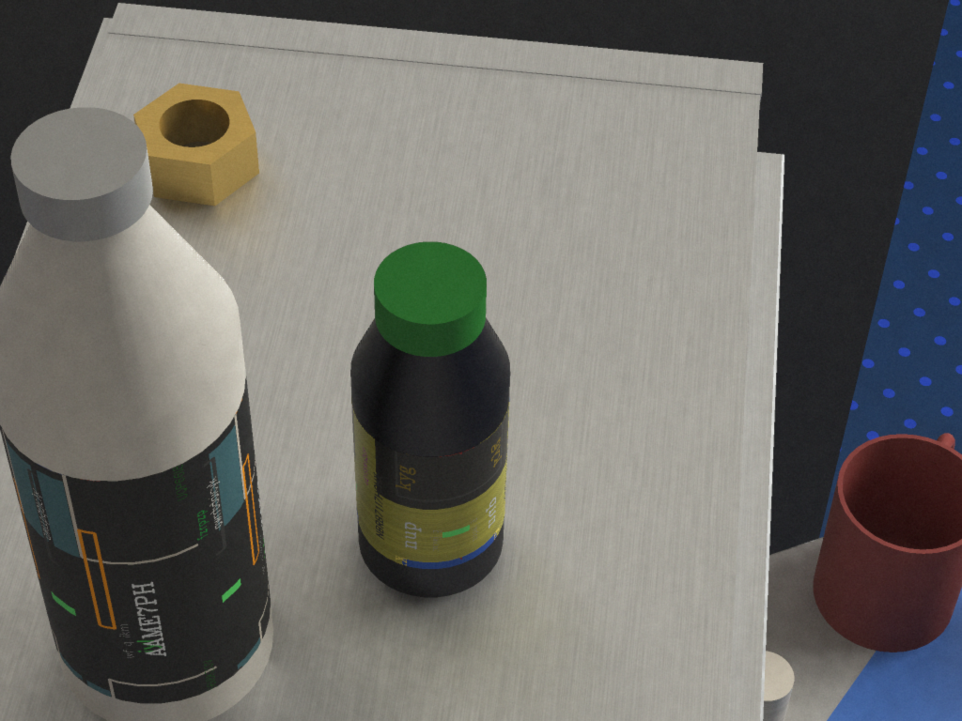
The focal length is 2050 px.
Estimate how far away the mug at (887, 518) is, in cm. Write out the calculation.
True span ≈ 13.8 cm
Edges: (887, 436), (887, 651)
Apparent span = 651 - 436 = 215 px
Distance from the camera = focal length * true span / apparent span = 2050 * 13.8 / 215 = 131.6 cm
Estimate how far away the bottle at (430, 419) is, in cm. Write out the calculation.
True span ≈ 4.4 cm
Edges: (352, 419), (508, 419)
Apparent span = 508 - 352 = 156 px
Distance from the camera = focal length * true span / apparent span = 2050 * 4.4 / 156 = 57.8 cm
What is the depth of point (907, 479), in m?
1.31
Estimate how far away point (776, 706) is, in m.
1.23
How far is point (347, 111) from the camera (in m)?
0.76
